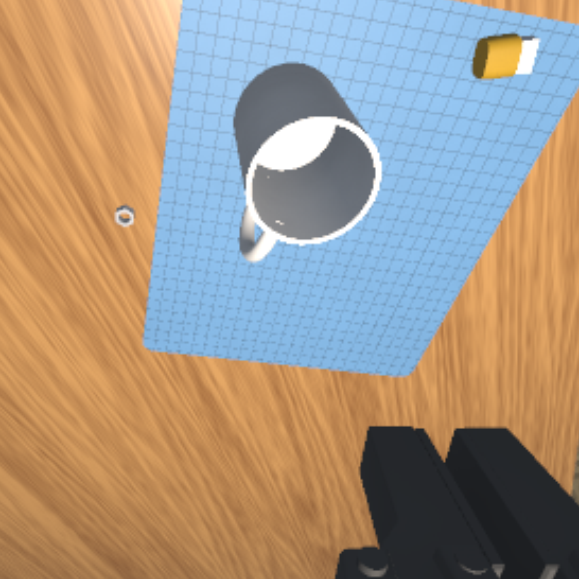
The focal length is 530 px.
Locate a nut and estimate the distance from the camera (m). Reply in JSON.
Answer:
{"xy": [121, 219], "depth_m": 0.380}

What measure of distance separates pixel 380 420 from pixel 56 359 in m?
0.328

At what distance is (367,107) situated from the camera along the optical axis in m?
0.369

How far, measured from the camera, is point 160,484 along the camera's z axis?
0.576 metres

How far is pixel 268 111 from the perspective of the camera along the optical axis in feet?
0.960

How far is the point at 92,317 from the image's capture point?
0.428m

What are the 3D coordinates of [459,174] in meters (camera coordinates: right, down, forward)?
(0.114, -0.077, 0.408)

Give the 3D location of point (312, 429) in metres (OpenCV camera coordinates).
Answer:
(0.021, 0.148, 0.553)

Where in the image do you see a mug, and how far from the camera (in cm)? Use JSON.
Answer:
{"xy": [304, 164], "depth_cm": 37.9}

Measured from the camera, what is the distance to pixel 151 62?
1.078 feet

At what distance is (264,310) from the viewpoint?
45.2 cm

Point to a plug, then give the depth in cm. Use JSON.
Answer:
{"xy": [503, 56], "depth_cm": 34.6}

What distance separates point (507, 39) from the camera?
1.133 feet

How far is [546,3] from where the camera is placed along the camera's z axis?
1.159 feet
